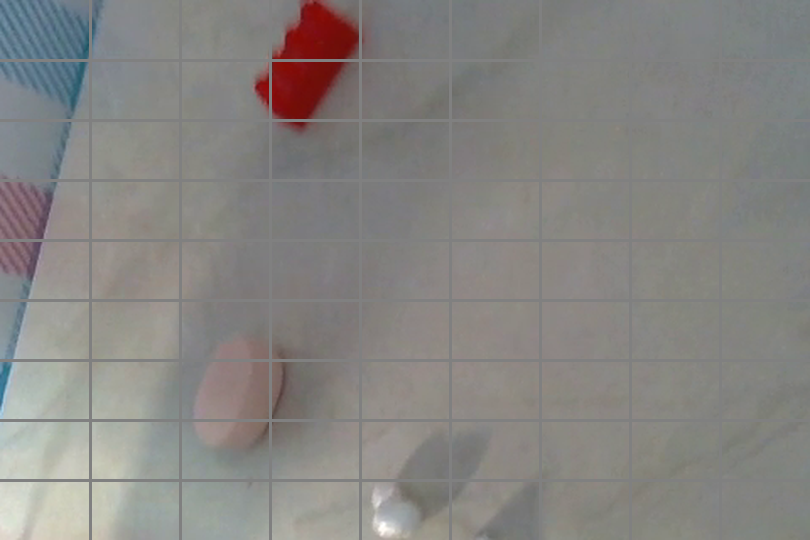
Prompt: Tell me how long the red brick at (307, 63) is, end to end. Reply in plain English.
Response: The longest visible dimension of the red brick at (307, 63) is 6 centimetres.

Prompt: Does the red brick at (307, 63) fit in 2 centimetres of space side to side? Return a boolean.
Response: False

